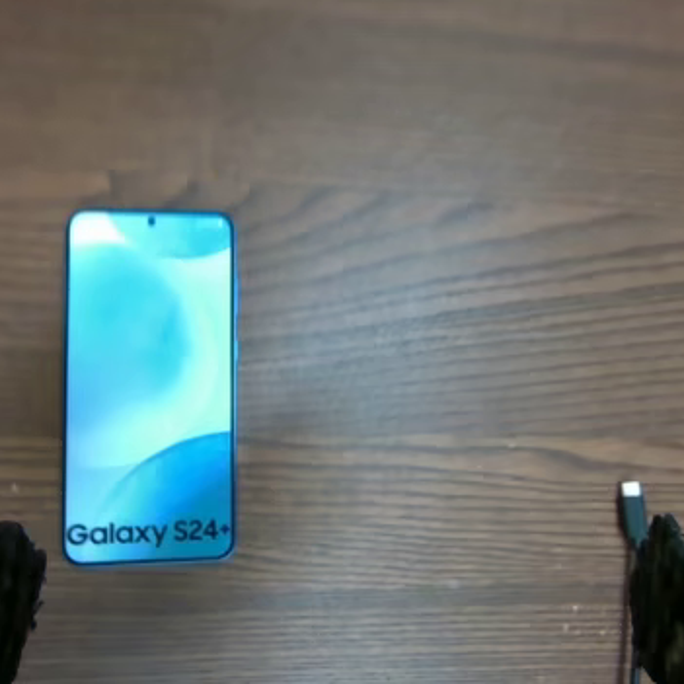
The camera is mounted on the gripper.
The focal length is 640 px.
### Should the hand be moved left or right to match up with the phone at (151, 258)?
Left for the phone at (151, 258).

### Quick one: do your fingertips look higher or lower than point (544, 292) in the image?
In the image, the fingertips appear lower than point (544, 292).

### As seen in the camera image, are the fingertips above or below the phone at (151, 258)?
In the camera image, the fingertips are below the phone at (151, 258).

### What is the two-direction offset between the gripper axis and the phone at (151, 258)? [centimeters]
You'd move 8.7 cm left and 2.3 cm down.

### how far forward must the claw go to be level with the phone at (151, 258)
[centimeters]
Something like 20.2 cm.

